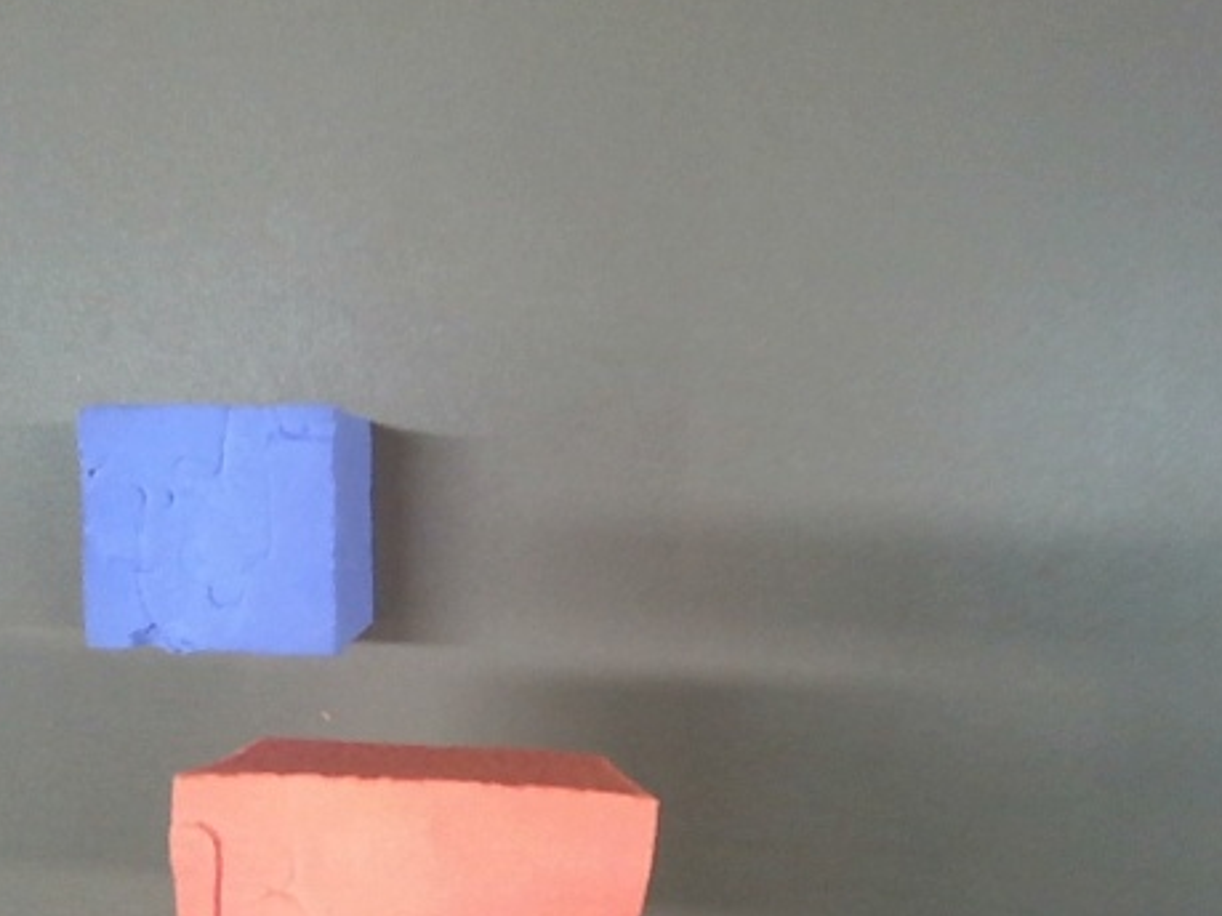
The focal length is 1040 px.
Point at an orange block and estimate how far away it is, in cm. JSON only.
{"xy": [411, 896], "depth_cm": 13.1}
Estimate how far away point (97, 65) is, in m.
0.287
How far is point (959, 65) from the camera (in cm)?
27.4
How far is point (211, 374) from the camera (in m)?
0.298
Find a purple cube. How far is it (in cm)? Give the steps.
Position in the image: (224, 528)
Opposite edges: (226, 406), (226, 653)
Size in pixels = 653 − 406 = 247 px
True size ≈ 5.9 cm
Depth = focal length × true size ÷ size in pixels = 1040 × 5.9 ÷ 247 = 24.8 cm
